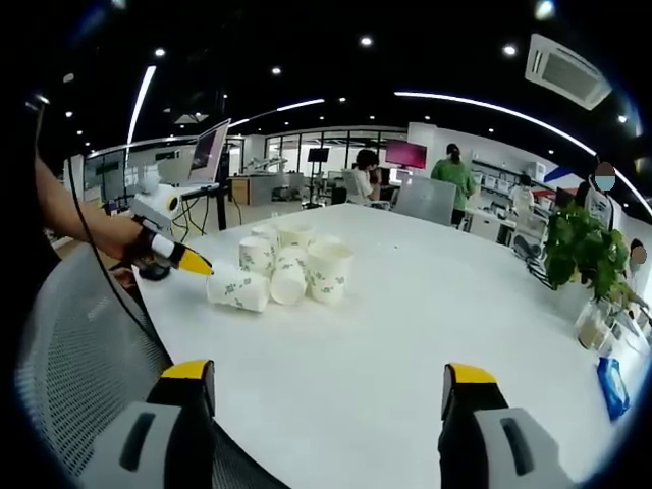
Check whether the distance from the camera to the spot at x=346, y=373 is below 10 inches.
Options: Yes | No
Yes
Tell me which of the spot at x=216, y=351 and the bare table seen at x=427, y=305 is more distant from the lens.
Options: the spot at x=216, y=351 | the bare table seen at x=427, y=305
the bare table seen at x=427, y=305
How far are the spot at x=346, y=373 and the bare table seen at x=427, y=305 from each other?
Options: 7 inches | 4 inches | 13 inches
7 inches
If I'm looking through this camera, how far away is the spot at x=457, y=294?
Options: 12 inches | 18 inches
12 inches
